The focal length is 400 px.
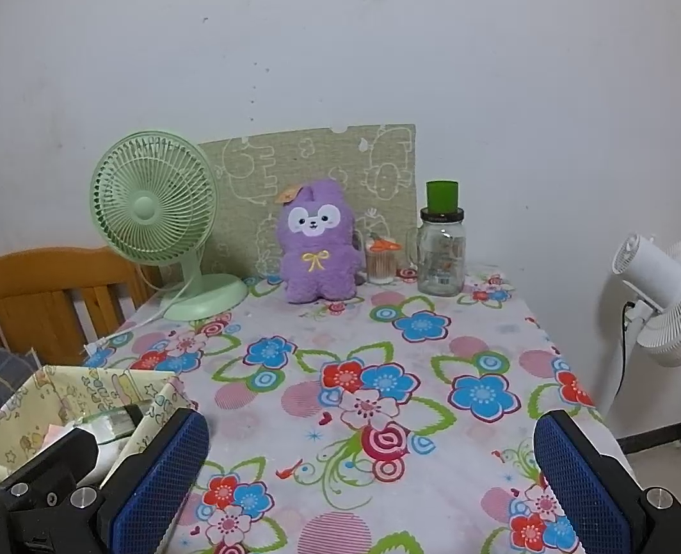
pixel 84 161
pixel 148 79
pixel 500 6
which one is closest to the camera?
pixel 500 6

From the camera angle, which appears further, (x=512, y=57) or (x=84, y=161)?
(x=84, y=161)

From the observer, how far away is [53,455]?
10.4cm

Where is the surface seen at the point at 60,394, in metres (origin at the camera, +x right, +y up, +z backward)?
(-0.322, -0.126, -0.351)

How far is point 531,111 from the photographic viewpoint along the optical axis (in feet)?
2.133

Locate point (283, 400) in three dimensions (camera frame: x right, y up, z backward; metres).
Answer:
(-0.066, -0.140, -0.432)

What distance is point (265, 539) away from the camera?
262mm

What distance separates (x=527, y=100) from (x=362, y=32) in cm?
33.5

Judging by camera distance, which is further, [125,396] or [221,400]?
[221,400]

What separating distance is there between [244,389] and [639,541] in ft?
1.486

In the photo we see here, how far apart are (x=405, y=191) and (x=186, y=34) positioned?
1.797 ft

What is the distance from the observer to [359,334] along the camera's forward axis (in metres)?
0.554

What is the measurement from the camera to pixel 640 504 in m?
0.054

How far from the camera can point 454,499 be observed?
28.1 cm

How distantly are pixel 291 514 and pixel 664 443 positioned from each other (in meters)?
1.438

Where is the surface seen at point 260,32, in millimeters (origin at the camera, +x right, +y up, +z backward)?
(-158, 461, -632)

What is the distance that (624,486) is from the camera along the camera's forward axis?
2.41 inches

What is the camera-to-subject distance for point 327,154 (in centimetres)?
71.7

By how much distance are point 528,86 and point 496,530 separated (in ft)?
2.382

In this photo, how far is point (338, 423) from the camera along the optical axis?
388mm

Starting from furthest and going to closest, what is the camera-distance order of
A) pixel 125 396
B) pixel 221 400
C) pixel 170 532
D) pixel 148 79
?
pixel 148 79 → pixel 221 400 → pixel 125 396 → pixel 170 532

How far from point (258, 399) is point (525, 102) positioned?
68.6 centimetres

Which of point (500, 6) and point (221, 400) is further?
point (500, 6)
